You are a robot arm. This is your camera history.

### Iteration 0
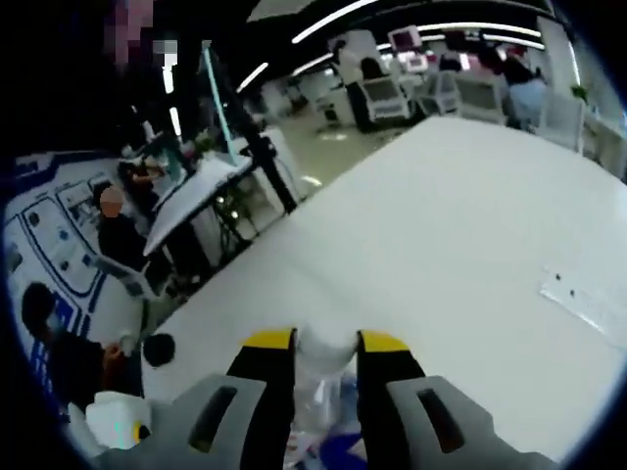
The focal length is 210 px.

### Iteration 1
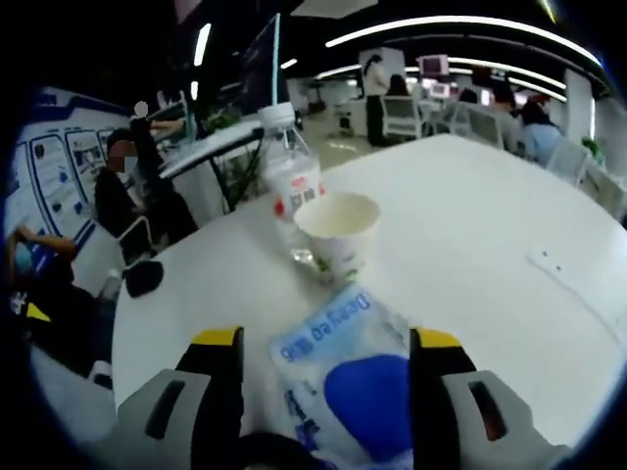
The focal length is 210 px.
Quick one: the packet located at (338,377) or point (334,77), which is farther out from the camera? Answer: Point (334,77)
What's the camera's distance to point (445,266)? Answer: Around 20.8 centimetres
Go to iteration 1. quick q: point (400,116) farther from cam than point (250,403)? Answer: Yes
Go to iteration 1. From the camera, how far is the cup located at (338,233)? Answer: Around 16.0 centimetres
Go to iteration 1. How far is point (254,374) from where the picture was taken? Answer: Around 15.0 centimetres
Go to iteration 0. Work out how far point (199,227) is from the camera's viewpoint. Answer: Around 145.6 centimetres
